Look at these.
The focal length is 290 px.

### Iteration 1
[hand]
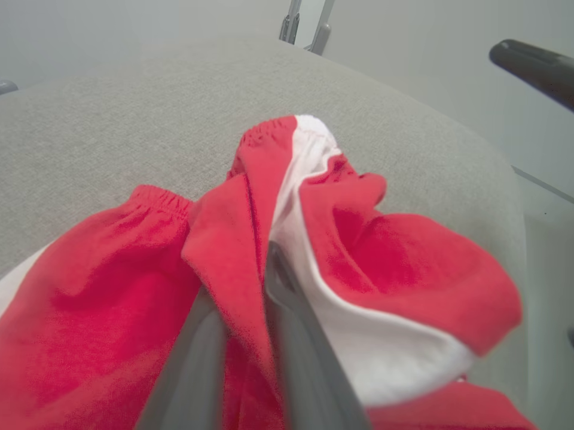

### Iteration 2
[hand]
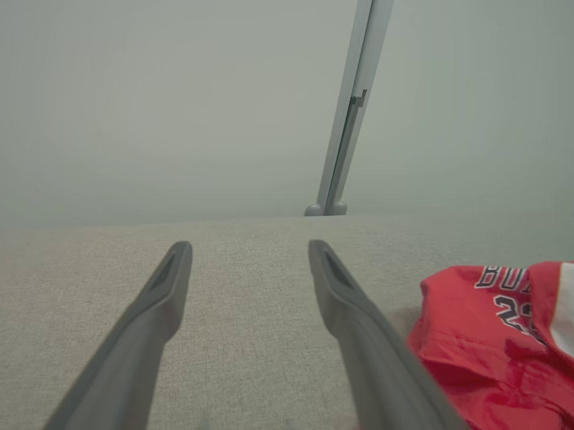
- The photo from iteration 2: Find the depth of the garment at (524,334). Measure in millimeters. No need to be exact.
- 194 mm
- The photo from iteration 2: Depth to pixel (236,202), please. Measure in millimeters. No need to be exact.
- 679 mm
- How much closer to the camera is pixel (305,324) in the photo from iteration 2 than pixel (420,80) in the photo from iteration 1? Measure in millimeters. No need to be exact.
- 728 mm
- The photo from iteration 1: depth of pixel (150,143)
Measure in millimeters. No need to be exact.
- 221 mm
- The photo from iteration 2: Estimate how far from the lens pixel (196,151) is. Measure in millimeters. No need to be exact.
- 594 mm
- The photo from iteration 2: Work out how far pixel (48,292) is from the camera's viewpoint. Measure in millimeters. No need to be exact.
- 227 mm
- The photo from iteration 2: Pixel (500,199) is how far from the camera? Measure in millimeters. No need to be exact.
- 954 mm
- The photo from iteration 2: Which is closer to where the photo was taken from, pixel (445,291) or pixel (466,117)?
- pixel (445,291)
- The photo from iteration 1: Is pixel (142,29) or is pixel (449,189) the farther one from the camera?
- pixel (142,29)
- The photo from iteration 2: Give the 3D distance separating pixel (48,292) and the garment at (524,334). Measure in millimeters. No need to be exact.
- 360 mm
